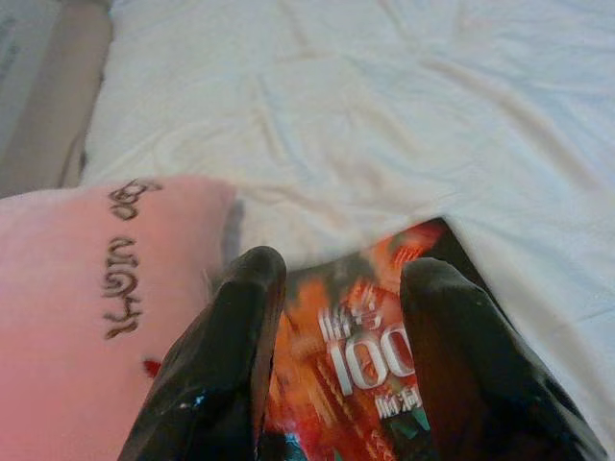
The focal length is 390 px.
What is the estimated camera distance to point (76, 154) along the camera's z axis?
0.500 m

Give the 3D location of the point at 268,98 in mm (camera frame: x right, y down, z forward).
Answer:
(-47, -143, 419)

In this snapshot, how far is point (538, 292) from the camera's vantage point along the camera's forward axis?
20.3 cm

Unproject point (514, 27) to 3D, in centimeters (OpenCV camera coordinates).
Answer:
(17.6, -17.8, 33.7)

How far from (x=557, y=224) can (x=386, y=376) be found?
5.08 inches

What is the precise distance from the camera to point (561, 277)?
0.669ft

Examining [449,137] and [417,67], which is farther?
[417,67]

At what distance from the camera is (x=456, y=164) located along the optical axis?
0.890 feet

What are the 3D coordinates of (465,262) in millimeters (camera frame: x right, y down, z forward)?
(88, 18, 224)

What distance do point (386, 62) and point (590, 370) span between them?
1.005 feet

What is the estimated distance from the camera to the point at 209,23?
0.618 m

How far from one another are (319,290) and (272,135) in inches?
7.40

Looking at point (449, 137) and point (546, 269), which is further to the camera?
point (449, 137)

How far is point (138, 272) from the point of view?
0.183 m

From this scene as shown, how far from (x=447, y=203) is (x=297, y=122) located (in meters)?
0.178

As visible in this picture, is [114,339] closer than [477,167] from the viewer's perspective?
Yes

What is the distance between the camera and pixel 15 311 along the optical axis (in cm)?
16.4

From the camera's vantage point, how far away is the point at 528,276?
210 millimetres

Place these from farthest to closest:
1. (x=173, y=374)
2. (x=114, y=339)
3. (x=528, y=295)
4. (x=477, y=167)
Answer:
(x=477, y=167), (x=528, y=295), (x=114, y=339), (x=173, y=374)

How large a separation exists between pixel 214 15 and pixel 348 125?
0.431 meters

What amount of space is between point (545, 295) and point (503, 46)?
9.10 inches

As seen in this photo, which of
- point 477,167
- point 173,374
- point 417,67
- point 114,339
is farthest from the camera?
point 417,67

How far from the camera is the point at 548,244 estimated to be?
21.6cm
